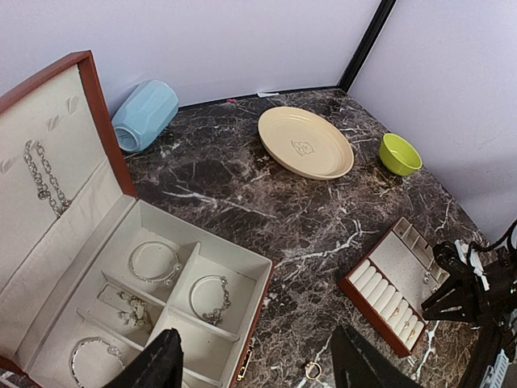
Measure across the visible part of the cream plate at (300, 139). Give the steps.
Real span ≈ 19.8 cm
Edges: (258, 120), (351, 167)
Span in the image = √((351 - 258)² + (167 - 120)²) = 104 px
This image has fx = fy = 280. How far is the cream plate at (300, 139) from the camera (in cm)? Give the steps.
Distance = focal length × real span / span in the image = 280 × 19.8 / 104 = 53.3 cm
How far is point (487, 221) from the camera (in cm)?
59.6
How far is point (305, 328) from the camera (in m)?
0.315
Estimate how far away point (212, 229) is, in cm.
36.9
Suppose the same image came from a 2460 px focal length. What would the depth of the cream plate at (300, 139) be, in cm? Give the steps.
Distance = focal length × real span / span in the image = 2460 × 19.8 / 104 = 468.3 cm
